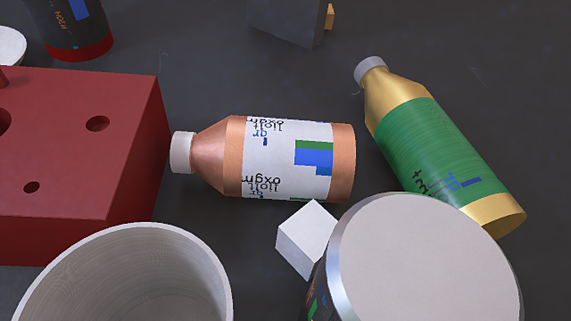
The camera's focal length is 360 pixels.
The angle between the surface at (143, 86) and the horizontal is 0°.
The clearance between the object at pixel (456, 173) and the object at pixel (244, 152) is 29 mm.
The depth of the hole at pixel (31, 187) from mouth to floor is 6 mm.
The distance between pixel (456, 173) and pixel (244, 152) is 139 mm.
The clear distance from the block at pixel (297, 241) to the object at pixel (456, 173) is 60 mm.
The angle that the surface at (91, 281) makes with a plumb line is 2°.
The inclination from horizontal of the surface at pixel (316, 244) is 0°.
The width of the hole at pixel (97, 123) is 14 mm.
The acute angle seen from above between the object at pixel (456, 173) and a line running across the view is 72°.
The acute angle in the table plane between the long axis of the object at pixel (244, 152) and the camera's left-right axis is 1°.
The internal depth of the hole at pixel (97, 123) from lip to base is 7 mm.
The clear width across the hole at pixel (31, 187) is 8 mm.
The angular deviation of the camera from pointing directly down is 38°.
